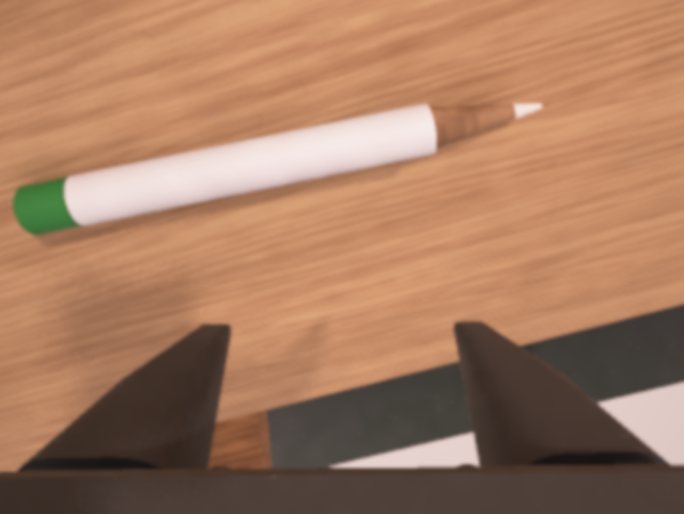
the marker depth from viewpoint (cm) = 13.3
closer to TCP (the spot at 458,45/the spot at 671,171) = spot at 458,45
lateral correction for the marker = left
